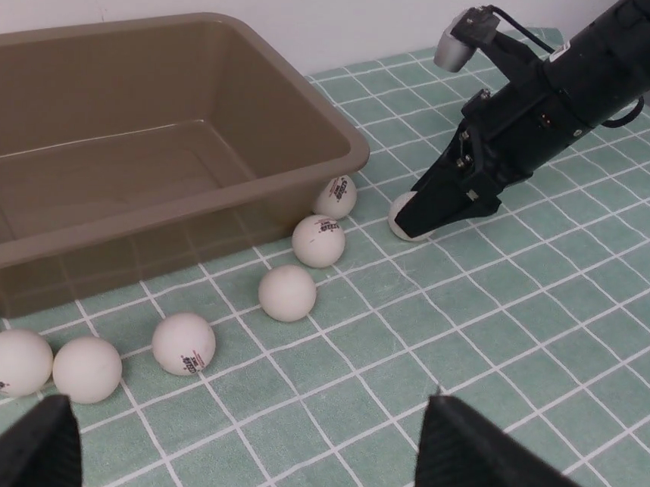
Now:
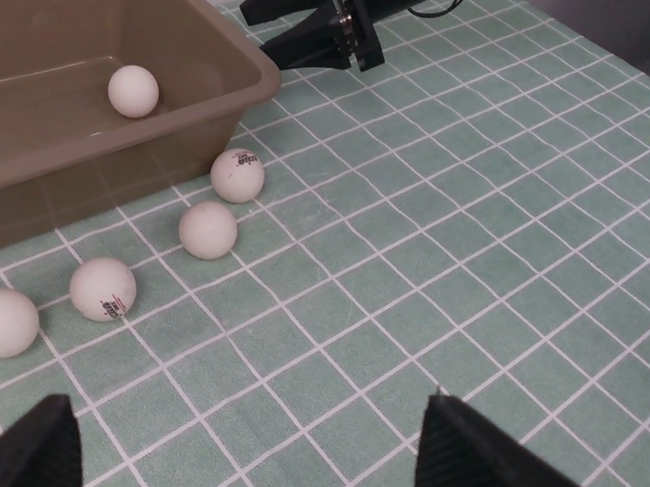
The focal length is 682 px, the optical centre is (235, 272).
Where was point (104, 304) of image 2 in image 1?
[184, 359]
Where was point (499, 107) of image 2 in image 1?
[584, 188]
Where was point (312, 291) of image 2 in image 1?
[387, 362]
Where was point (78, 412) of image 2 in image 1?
[152, 463]
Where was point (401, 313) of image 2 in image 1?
[479, 391]
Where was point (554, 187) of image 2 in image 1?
[640, 273]
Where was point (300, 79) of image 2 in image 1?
[382, 150]
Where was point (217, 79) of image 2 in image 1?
[305, 147]
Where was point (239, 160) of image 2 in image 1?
[321, 227]
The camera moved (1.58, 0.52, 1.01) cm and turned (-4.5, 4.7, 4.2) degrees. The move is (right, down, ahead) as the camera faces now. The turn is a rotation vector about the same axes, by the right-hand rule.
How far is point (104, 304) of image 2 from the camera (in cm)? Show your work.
Same point in image 1: (184, 359)
Lens distortion: small
With the camera's turn undone = (184, 359) rotated by (4.5, -4.7, -4.2) degrees = (132, 311)
Parallax in x = 132 − 104 = 28 px
Pixels from centre = 132 − 235 = -103 px
Depth = (focal length × move right − pixels from centre × move ahead) ÷ parallax = (682 × 1.58 − (-103) × 1.01) ÷ 28 = (1077.56 − (-104.03)) ÷ 28 = 1181.59 ÷ 28 = 42.2 cm
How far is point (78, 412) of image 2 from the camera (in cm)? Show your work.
Same point in image 1: (152, 463)
Lens distortion: small
With the camera's turn undone = (152, 463) rotated by (4.5, -4.7, -4.2) degrees = (109, 416)
Parallax in x = 109 − 78 = 31 px
Pixels from centre = 109 − 235 = -126 px
Depth = (focal length × move right − pixels from centre × move ahead) ÷ parallax = (682 × 1.58 − (-126) × 1.01) ÷ 31 = (1077.56 − (-127.26)) ÷ 31 = 1204.82 ÷ 31 = 38.9 cm
